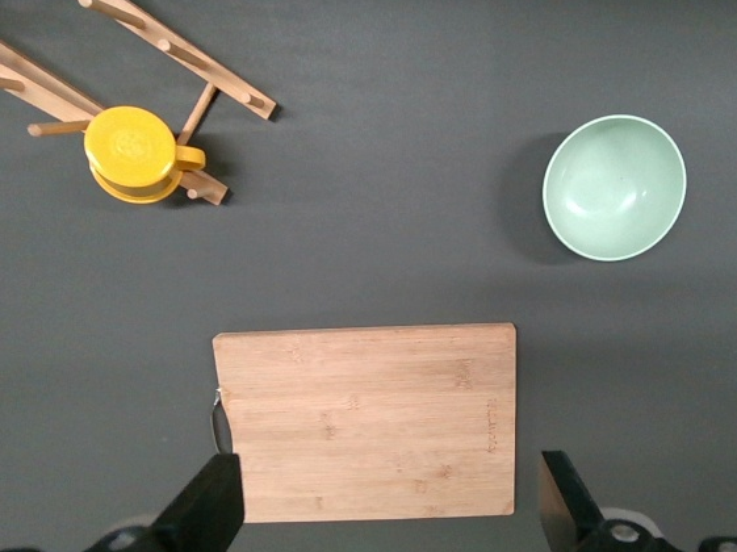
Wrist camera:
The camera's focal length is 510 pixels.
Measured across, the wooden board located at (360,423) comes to 32.3cm.
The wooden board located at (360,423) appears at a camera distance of 58.1cm.
